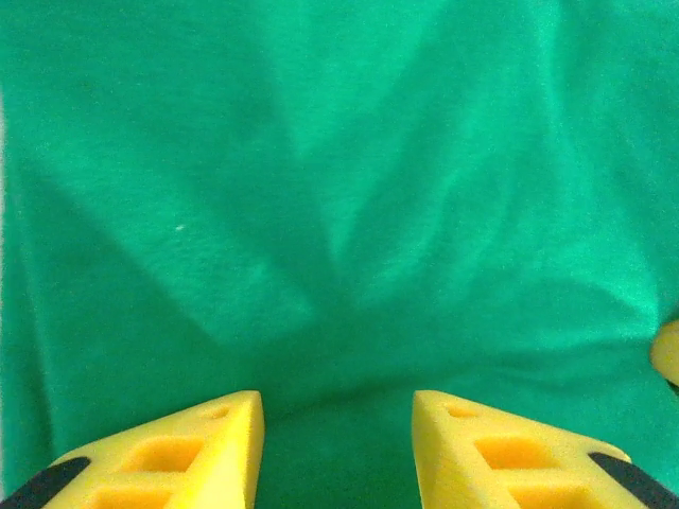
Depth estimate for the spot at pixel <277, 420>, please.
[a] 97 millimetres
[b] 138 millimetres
[a] 97 millimetres
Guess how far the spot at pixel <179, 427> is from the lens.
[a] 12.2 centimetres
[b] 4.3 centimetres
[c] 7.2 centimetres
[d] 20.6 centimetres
[c] 7.2 centimetres
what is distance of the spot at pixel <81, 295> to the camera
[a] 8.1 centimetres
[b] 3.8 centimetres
[a] 8.1 centimetres
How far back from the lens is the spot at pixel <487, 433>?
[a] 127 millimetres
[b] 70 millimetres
[b] 70 millimetres
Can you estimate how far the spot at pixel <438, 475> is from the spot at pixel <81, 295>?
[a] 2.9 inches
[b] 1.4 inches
[a] 2.9 inches
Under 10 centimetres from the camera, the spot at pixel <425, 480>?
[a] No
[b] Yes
[b] Yes
